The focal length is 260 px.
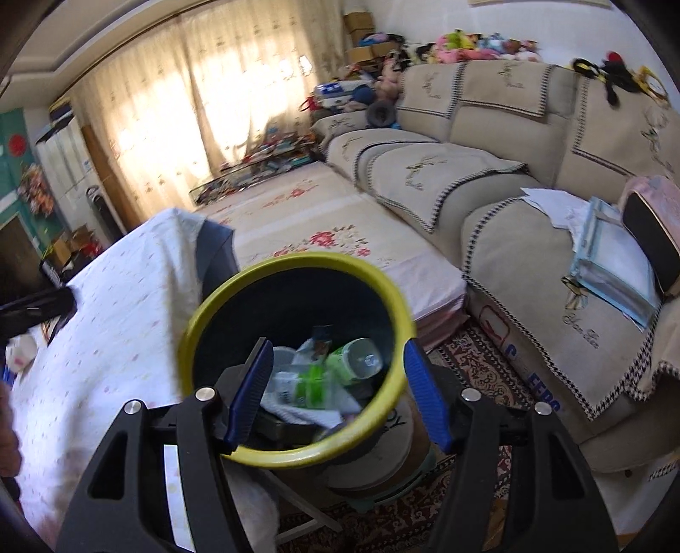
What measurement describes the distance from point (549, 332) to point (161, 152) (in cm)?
314.4

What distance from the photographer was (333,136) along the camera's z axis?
1.76 m

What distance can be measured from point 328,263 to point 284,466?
0.21 metres

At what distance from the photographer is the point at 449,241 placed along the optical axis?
2.714 ft

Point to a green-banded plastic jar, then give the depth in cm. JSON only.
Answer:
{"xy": [312, 385], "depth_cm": 28.4}

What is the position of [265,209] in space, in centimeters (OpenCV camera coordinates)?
(-48.7, -46.8, 168.1)

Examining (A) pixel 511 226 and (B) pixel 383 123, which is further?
(B) pixel 383 123

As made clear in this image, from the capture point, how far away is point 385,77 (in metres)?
1.71

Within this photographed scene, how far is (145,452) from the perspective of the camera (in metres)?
0.05

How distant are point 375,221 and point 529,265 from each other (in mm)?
813

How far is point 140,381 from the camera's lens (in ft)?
0.50

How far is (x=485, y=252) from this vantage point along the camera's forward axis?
2.091ft

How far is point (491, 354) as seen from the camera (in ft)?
2.61

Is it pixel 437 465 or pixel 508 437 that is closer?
pixel 508 437

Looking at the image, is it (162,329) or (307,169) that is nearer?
(162,329)

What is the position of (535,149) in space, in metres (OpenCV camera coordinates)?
(0.845, -0.551, 0.772)

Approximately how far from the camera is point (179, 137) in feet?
6.65

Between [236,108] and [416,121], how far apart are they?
5.827 ft
